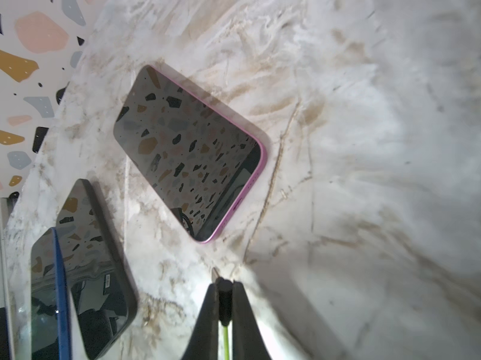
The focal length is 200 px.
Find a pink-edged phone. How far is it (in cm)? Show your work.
Position in the image: (200, 160)
Edge pixels: (154, 190), (210, 107)
Apparent span = √((210 - 154)² + (190 - 107)²) = 100 px
True span ≈ 7.0 cm
Distance = focal length × true span / apparent span = 200 × 7.0 / 100 = 14.0 cm
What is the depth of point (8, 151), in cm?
37.4
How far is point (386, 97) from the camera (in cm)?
9.2
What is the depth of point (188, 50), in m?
0.17
